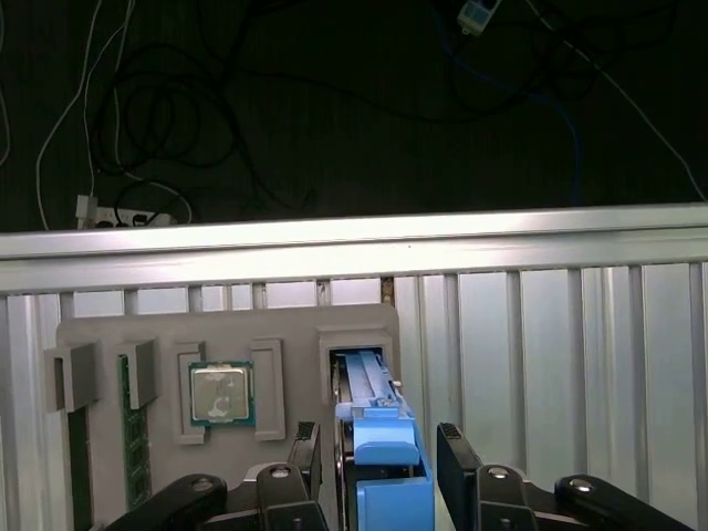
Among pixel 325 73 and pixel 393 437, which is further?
pixel 325 73

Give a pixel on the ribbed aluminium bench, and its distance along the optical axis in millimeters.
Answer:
[553,365], 277 millimeters

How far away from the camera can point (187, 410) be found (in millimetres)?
254

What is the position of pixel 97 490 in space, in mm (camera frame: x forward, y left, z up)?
(261, 155, -132)

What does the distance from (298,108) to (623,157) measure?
84.4cm

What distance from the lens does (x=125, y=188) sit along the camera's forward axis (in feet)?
3.597

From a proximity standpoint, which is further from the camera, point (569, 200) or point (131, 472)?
point (569, 200)

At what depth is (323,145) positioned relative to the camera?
1.097 metres

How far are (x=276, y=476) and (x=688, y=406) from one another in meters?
0.295

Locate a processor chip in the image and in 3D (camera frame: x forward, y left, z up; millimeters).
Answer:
(221,394), at (251, 76, -71)

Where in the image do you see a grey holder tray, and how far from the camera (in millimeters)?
(111,332), 261 millimeters

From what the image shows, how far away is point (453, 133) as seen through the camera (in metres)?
1.104

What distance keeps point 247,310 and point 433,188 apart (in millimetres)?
911

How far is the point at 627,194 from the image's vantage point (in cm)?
112.2

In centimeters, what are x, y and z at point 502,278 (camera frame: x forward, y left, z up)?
(27.6, -9.4, -0.4)

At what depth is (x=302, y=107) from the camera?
1.095m

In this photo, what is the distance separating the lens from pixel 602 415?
0.279 m

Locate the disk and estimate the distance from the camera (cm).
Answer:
[365, 382], 17.9 cm

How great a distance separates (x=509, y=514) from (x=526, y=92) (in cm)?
120.6

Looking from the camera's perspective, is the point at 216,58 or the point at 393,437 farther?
the point at 216,58

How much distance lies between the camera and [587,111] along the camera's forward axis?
1.113 meters
